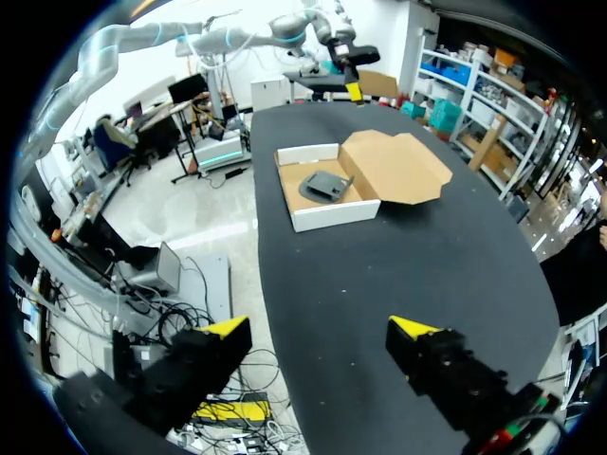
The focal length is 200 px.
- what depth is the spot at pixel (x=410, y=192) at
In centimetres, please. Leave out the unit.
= 31.5
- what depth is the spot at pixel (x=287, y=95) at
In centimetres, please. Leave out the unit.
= 241.8
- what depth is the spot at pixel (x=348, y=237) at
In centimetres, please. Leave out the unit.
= 31.5
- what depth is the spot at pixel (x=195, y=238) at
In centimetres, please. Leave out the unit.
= 121.0
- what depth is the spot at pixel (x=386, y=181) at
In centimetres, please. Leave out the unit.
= 33.5
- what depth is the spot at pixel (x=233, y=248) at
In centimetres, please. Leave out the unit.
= 117.3
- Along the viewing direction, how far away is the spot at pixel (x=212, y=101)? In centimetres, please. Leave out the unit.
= 129.8
